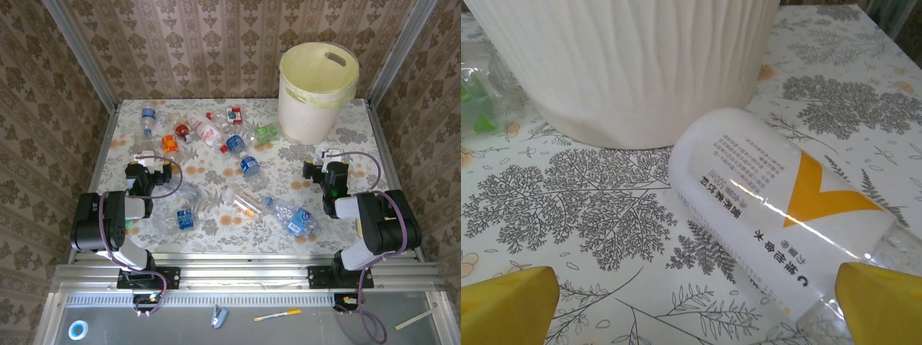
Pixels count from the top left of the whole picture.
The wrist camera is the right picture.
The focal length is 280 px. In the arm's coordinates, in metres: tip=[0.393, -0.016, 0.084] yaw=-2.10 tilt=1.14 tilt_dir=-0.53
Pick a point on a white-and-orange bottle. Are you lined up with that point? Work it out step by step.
White-and-orange bottle: pixel (763, 223)
Where the gripper would land, going straight down: (697, 326)
Error right in the image ~ 0.028 m
Error up in the image ~ 0.027 m
Image right, in the arm's axes = (cos(yaw), sin(yaw)) = (cos(-2.10), sin(-2.10)) = (-0.505, -0.863)
Image up, in the arm's axes = (-sin(yaw), cos(yaw)) = (0.863, -0.505)
Move = error right * image right + error up * image up = 0.028 * (-0.505, -0.863) + 0.027 * (0.863, -0.505) = (0.009, -0.038) m
New position = tip + move = (0.393, -0.016) + (0.009, -0.038) = (0.402, -0.054) m
Distance to move = sqrt(0.009**2 + (-0.038)**2) = 0.039 m
Lined up (within 0.02 m)? 0.039 >= 0.02, so no
